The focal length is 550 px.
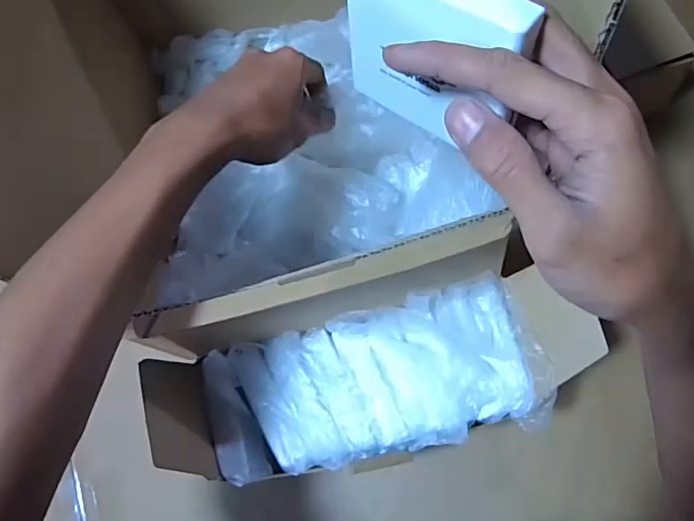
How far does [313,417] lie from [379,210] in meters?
0.17

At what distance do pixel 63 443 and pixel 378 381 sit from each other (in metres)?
0.20

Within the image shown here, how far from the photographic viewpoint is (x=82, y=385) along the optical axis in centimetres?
21.9

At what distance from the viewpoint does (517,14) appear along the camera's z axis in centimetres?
18.4

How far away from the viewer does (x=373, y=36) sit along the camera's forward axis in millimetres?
230

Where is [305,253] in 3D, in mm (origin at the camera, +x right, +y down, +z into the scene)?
(-35, -6, 461)

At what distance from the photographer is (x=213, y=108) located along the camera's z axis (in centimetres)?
28.9

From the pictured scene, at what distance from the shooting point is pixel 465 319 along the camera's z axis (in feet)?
1.15

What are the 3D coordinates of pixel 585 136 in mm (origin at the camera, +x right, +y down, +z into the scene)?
(84, -41, 175)

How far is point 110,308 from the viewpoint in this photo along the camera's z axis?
0.754 feet

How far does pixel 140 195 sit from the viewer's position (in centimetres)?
24.9

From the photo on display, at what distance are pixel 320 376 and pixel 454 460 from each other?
0.14m

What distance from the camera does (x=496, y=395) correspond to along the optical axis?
0.33m

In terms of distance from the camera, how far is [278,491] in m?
0.43

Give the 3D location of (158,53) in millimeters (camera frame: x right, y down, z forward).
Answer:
(-187, -203, 492)
